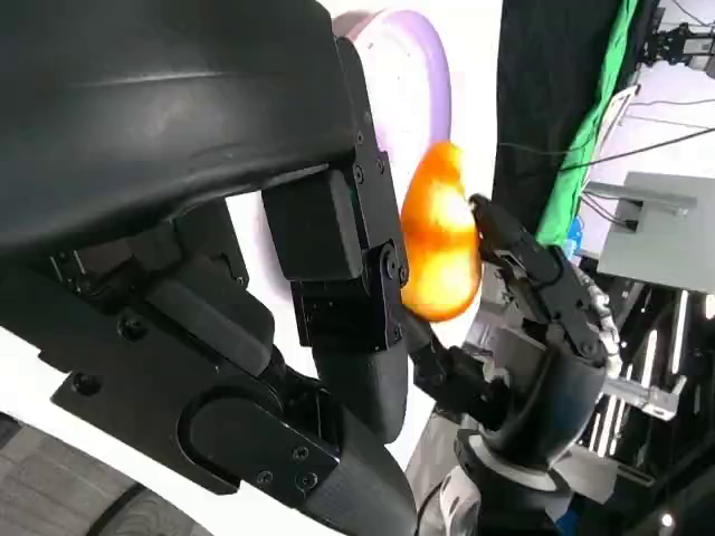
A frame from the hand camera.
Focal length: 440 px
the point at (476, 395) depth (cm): 24.9
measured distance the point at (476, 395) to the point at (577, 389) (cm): 5.8
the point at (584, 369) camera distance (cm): 20.4
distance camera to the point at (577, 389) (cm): 20.7
